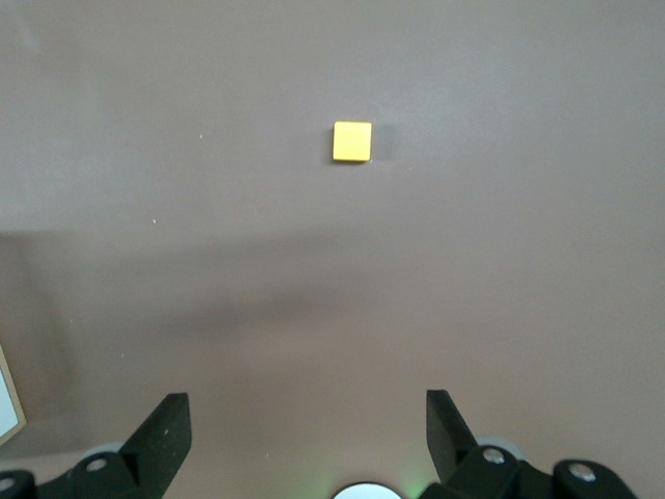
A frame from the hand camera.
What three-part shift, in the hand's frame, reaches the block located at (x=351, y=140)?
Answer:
1.5 in to the right, 6.5 in up, 16.1 in forward
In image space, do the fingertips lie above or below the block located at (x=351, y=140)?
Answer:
below
